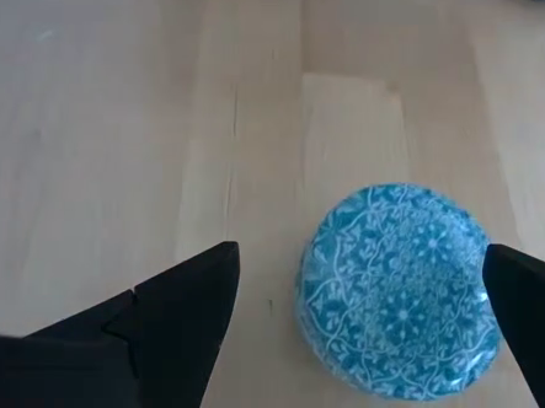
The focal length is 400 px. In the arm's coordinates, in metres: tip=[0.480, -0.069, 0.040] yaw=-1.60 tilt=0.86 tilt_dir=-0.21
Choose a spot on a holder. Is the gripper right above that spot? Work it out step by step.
Holder: at (400, 291)
Going straight down, the gripper lands at: (348, 273)
Gap right in the picture ≈ 0.016 m
Gap up in the picture ≈ -0.006 m
Picture right, in the arm's axes = (cos(yaw), sin(yaw)) = (cos(-1.60), sin(-1.60)) = (-0.029, -1.000)
Picture up, in the arm's axes = (-sin(yaw), cos(yaw)) = (1.000, -0.029)
Move = gap right · picture right + gap up · picture up = 0.016 · (-0.029, -1.000) + (-0.006) · (1.000, -0.029) = (-0.006, -0.016) m
Target = tip + move = (0.480, -0.069) + (-0.006, -0.016) = (0.474, -0.085) m
Distance to move = √((-0.006)² + (-0.016)²) = 0.017 m
Lined up (within 0.02 m)? 0.017 < 0.02, so yes
